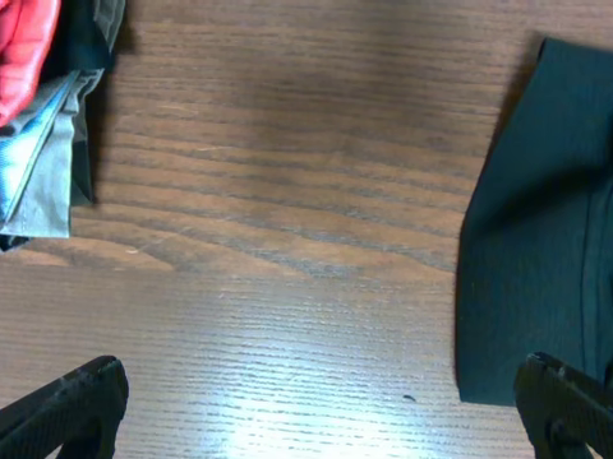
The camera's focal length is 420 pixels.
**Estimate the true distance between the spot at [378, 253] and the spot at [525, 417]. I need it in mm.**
around 143 mm

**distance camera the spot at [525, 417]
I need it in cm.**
around 8.9 cm

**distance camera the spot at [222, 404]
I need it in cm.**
around 23.2 cm

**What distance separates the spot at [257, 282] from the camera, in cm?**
around 23.2 cm

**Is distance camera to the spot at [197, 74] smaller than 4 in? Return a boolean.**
false

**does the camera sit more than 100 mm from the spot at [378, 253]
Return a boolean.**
true

